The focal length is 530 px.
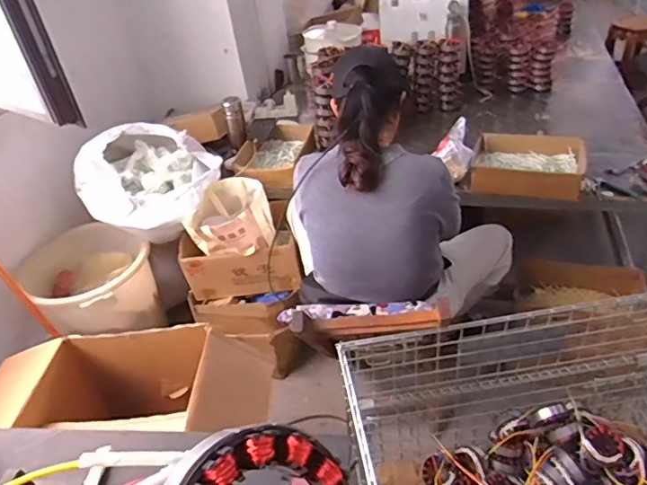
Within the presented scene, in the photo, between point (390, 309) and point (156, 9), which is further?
point (156, 9)

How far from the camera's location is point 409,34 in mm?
2110

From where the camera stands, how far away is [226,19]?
2.064 metres

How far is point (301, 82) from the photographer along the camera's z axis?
240.4 centimetres

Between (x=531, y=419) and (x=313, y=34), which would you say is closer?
(x=531, y=419)

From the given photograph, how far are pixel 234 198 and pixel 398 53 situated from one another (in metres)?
0.864

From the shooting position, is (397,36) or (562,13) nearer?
(397,36)

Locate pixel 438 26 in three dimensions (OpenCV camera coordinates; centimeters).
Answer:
(46.5, -87.5, 211.5)

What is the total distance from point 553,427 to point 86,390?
1.205 meters

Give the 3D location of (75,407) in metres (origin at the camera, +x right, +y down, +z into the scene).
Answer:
(-0.632, 0.422, 1.369)

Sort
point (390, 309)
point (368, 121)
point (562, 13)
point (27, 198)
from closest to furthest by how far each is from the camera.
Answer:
point (368, 121) → point (390, 309) → point (27, 198) → point (562, 13)

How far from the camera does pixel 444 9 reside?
2.067m

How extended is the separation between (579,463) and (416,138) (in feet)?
3.919

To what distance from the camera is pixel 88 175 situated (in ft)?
5.564

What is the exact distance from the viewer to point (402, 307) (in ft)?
4.048

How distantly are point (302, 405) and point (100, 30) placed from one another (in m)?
1.722

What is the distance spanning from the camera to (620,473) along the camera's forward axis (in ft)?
3.914

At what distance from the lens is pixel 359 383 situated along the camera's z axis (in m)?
1.250

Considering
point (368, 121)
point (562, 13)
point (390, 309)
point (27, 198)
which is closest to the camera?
point (368, 121)

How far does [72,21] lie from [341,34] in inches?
44.02

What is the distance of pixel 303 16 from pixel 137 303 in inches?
70.46

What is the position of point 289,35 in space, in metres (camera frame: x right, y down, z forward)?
(-0.172, -1.064, 2.710)

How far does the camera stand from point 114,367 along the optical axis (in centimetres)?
144.1
